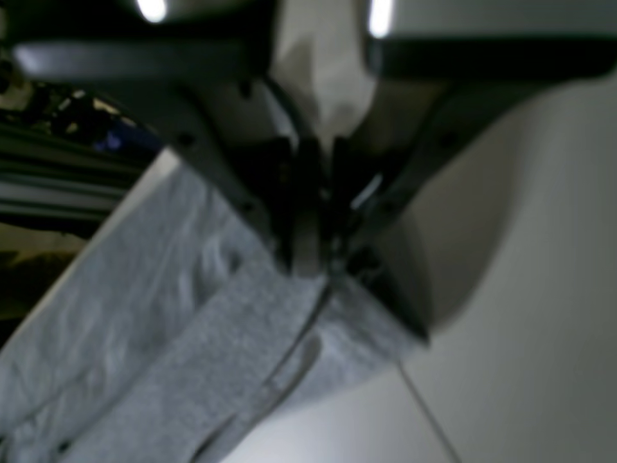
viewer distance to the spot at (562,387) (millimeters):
133
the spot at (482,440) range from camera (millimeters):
144
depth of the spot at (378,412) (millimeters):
167
